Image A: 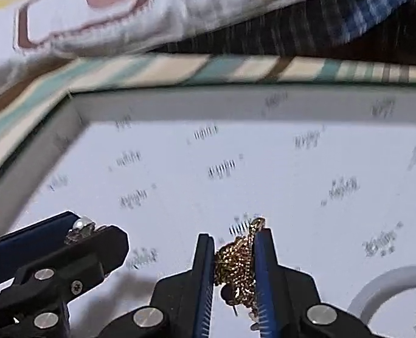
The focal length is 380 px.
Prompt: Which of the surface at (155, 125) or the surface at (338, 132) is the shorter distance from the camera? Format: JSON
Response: {"estimate": "surface at (338, 132)"}

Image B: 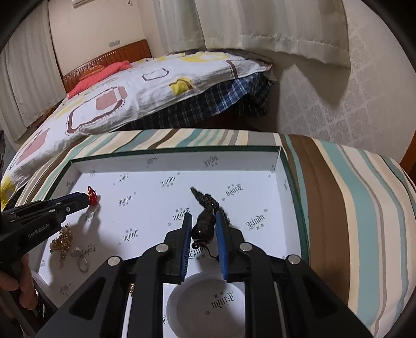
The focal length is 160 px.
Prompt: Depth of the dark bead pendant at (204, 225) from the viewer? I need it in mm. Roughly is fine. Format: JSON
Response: {"estimate_mm": 119}

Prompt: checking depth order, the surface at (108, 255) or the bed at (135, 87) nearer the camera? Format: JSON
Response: {"estimate": "surface at (108, 255)"}

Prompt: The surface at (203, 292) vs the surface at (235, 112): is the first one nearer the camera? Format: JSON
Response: {"estimate": true}

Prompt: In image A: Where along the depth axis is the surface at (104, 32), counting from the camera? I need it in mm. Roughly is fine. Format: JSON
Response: {"estimate_mm": 533}

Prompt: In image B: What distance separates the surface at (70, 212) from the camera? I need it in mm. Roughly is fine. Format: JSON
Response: {"estimate_mm": 129}

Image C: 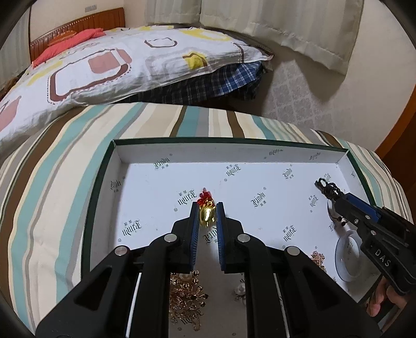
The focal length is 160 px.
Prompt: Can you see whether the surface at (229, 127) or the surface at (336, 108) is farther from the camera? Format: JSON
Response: {"estimate": "surface at (336, 108)"}

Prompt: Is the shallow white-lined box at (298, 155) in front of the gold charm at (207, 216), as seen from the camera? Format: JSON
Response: {"estimate": false}

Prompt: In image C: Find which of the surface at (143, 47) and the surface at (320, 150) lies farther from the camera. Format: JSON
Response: {"estimate": "surface at (143, 47)"}

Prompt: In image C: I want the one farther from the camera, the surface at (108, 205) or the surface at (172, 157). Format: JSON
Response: {"estimate": "surface at (172, 157)"}

